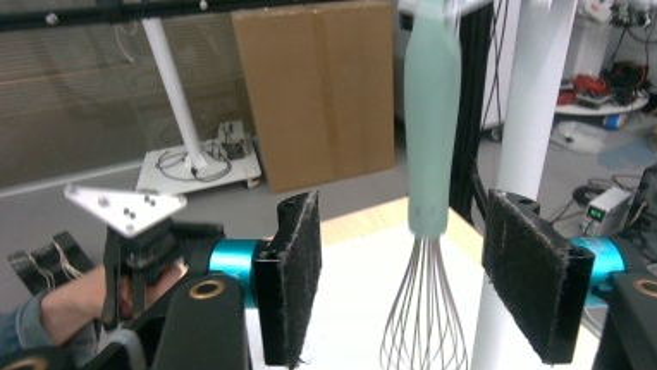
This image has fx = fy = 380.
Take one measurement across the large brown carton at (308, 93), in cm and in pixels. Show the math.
True size ≈ 71.6 cm
Opposite edges: (251, 102), (391, 82)
Size in the image = sqrt((391 - 251)^2 + (102 - 82)^2) = 141 px
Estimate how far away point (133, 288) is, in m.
0.34
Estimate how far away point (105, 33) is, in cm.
202.5
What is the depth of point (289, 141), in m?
1.92
